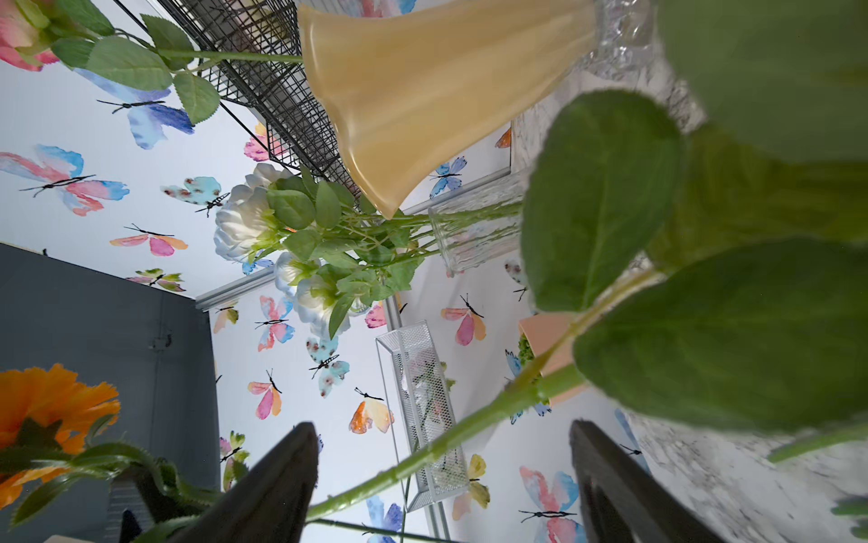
### If you swept your gaze across the photo from one side edge to the other, which edge, right or left, should you start from to reach the green stem at (x=170, y=53) as late as possible?
Right

### Which direction, left or right as seen in the image, should the yellow vase at (x=420, y=80) be nudged to get it farther from the green stem at (x=170, y=53)?
Right

